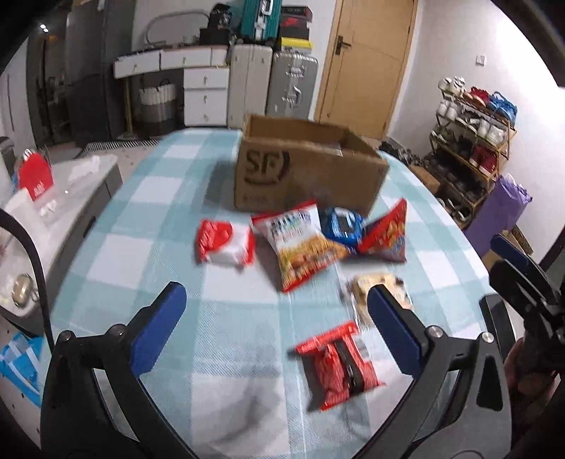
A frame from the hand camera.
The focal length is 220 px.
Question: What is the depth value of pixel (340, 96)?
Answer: 2517 mm

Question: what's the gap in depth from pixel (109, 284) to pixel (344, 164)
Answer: 81 mm

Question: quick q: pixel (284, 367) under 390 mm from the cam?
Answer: yes

